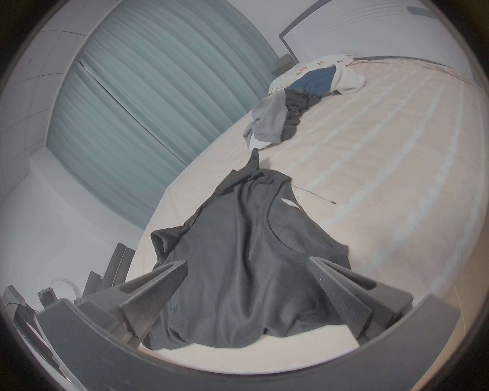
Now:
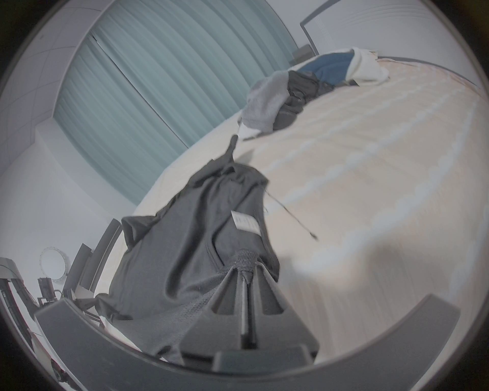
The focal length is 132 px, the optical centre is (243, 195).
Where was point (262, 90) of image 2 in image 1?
[268, 110]
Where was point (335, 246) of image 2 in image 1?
[347, 204]
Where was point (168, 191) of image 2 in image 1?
[186, 205]
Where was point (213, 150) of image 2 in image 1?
[224, 163]
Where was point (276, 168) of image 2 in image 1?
[294, 169]
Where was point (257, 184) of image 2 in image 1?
[285, 181]
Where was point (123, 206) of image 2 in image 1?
[127, 229]
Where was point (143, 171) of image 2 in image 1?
[144, 192]
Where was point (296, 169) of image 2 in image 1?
[309, 168]
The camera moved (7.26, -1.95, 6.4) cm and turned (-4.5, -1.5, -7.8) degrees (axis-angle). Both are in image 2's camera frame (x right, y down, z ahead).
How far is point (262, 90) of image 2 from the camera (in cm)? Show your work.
Match in image 1: (268, 110)
Lens distortion: too large to triangulate
Depth by eye ≈ 25.1 cm
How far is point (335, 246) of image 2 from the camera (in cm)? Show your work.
Match in image 1: (347, 204)
Lens distortion: too large to triangulate
Depth by eye ≈ 8.7 cm
